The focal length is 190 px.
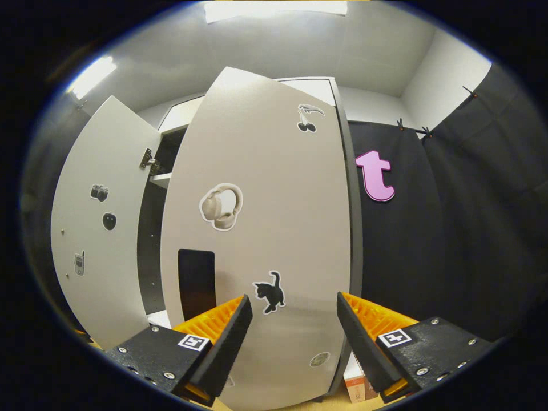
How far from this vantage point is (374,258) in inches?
25.53

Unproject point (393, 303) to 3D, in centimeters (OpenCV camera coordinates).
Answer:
(50.4, 48.3, 55.4)

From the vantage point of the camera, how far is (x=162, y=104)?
5.566 feet

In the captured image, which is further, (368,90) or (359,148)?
(368,90)

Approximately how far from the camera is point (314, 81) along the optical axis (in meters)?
0.40

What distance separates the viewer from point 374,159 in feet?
2.51

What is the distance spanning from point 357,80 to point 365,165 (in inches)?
57.41

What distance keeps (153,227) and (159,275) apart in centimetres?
16.8

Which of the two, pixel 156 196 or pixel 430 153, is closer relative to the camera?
pixel 156 196

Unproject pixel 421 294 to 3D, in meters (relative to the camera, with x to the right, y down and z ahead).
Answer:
(0.647, 0.451, 0.516)

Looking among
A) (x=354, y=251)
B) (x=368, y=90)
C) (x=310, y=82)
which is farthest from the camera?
(x=368, y=90)

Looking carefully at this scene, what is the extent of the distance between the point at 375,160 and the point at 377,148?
0.10 metres

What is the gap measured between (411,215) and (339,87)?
172.1 centimetres

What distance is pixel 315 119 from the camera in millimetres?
312

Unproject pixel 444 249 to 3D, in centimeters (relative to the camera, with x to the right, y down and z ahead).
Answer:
(78.4, 22.7, 54.3)

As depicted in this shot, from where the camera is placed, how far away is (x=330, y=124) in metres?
0.33

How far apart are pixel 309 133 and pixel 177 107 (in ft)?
1.58

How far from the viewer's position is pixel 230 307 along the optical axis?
125 millimetres

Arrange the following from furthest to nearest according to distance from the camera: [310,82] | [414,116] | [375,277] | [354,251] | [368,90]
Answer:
[368,90] → [414,116] → [375,277] → [310,82] → [354,251]

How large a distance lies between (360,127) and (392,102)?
1.15m

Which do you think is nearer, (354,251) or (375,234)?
(354,251)

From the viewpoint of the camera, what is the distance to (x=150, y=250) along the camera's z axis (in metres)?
0.42

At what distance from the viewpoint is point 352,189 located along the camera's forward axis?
29.5cm
